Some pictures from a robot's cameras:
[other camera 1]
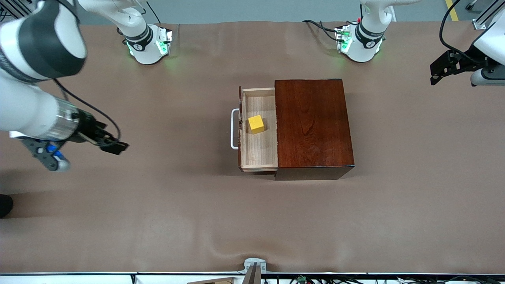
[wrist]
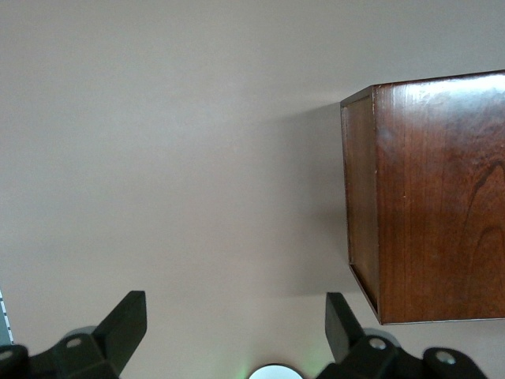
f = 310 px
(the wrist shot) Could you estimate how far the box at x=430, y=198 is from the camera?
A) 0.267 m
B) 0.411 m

B

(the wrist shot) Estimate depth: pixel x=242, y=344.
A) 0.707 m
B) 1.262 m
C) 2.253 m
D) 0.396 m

A

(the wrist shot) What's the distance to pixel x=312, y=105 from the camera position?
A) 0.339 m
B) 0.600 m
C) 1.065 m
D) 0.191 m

B

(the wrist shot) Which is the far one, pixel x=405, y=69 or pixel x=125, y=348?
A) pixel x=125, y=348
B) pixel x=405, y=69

B

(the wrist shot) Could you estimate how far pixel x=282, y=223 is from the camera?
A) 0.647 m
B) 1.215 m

A

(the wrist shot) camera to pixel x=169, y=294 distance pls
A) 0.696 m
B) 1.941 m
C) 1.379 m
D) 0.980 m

A

